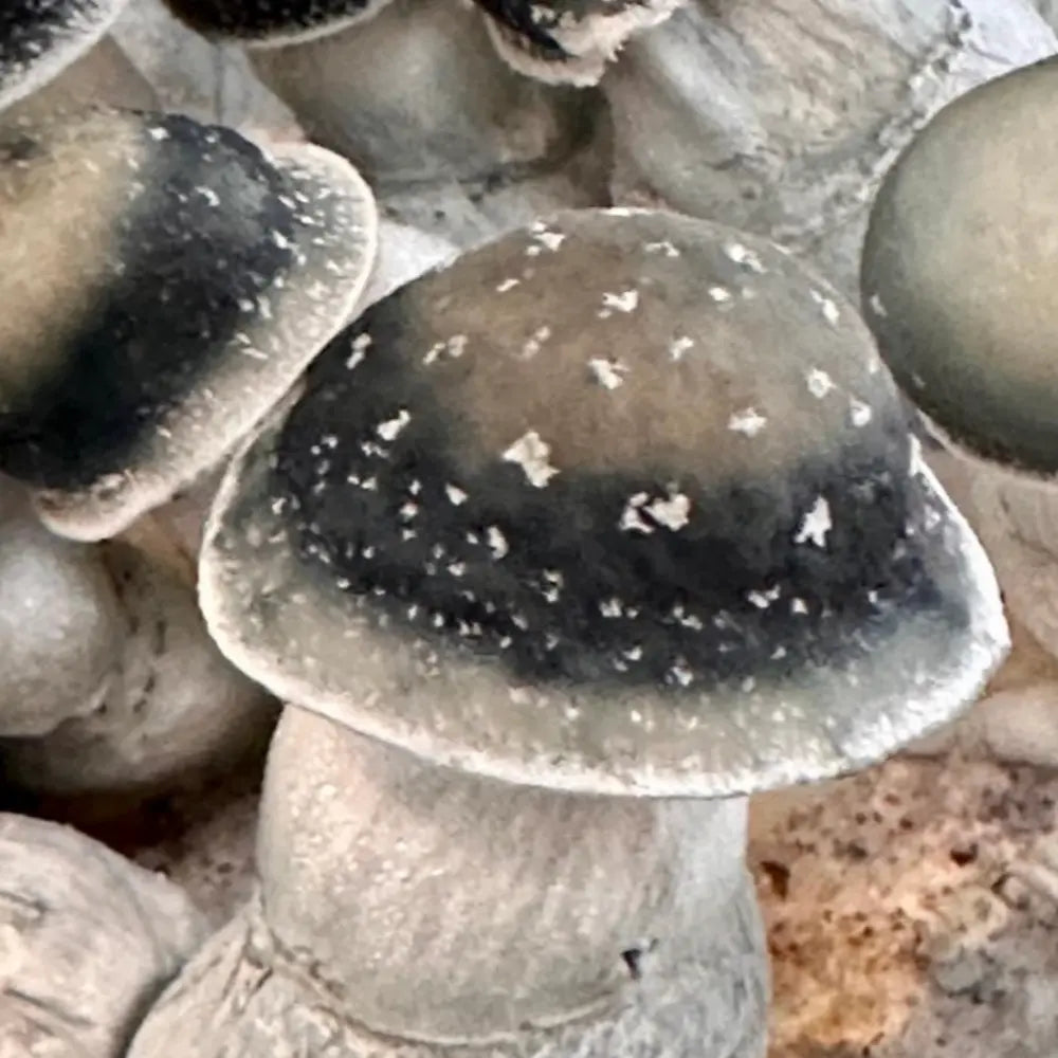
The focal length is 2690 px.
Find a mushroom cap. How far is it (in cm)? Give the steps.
Pixel: (605, 521)
Opposite edges: (218, 495), (986, 559)
Size in the image = √((986 − 218)² + (559 − 495)²) = 771 px
Real size ≈ 4.0 cm
Distance = focal length × real size ÷ size in the image = 2690 × 4.0 ÷ 771 = 14.0 cm
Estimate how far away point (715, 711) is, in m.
0.137
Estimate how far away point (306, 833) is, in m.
0.171
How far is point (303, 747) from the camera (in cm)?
17.1
